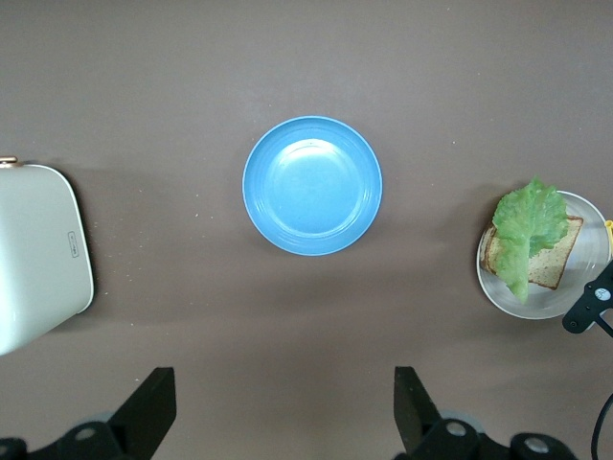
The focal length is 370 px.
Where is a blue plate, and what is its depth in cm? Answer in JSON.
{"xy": [313, 185], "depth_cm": 54.4}
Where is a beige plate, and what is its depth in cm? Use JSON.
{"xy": [589, 253], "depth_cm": 55.0}
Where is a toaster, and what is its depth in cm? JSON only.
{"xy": [38, 253], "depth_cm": 46.3}
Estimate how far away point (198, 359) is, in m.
0.611
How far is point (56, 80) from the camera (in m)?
0.525
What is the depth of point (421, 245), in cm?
56.6
